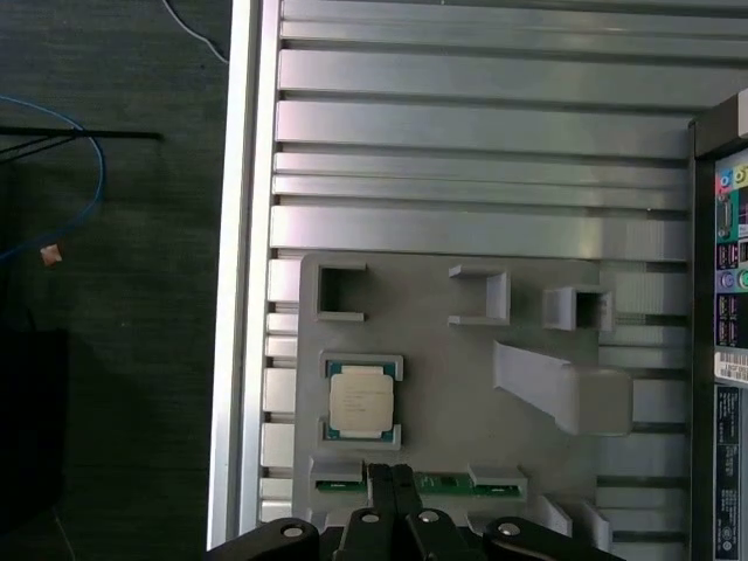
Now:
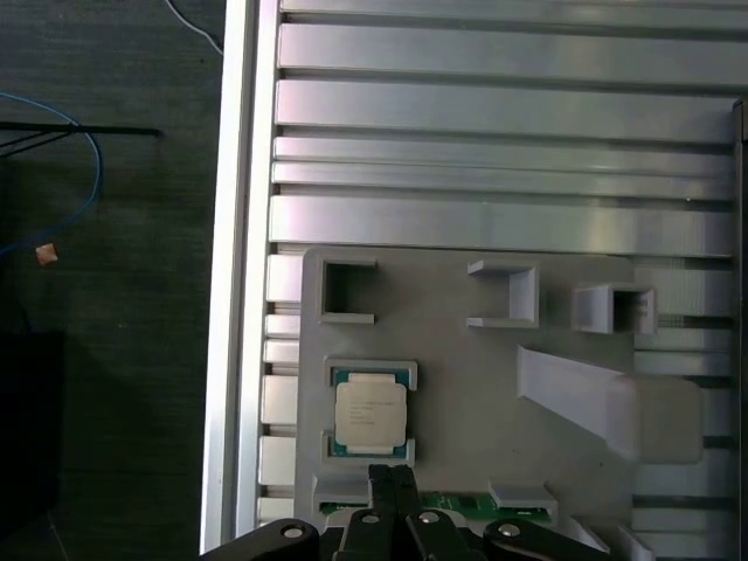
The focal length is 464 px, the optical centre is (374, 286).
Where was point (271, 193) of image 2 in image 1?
[272, 203]
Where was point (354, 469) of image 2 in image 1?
[347, 452]
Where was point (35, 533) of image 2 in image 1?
[40, 526]
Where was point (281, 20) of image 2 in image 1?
[280, 46]
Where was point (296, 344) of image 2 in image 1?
[294, 340]
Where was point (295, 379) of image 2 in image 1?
[293, 371]
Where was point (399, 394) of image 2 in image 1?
[386, 384]
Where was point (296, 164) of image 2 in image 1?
[294, 177]
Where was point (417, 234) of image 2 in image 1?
[404, 240]
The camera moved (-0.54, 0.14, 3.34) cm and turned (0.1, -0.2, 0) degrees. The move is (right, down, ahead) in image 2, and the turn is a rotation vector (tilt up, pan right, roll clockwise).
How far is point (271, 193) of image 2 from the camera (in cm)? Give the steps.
Match in image 1: (272, 203)
Lens distortion: small
Corrected for the turn = (272, 203) rotated by (-0.1, 0.2, 0) degrees = (274, 204)
Disparity in y = 204 - 193 = 11 px
Pixels from centre = 204 - 286 = -82 px
Depth = (focal length × move down - pixels from centre × move ahead) / disparity = (464 × 0.14 - (-82) × 3.34) / 11 = (64.96 - (-273.88)) / 11 = 338.84 / 11 = 30.8 cm
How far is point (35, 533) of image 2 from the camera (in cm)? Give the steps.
Match in image 1: (40, 526)
Lens distortion: small
Corrected for the turn = (40, 526) rotated by (-0.1, 0.2, 0) degrees = (42, 526)
Disparity in x = 42 - 35 = 7 px, too small to triangulate
Depth by eye ≈ 111.4 cm
